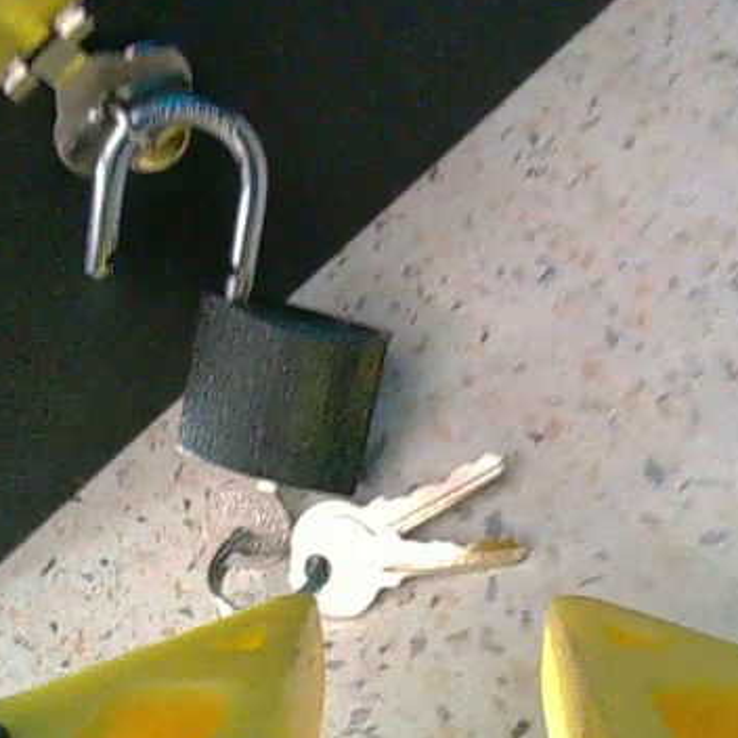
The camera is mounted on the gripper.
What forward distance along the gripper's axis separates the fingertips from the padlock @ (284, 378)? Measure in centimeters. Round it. 5 centimeters.
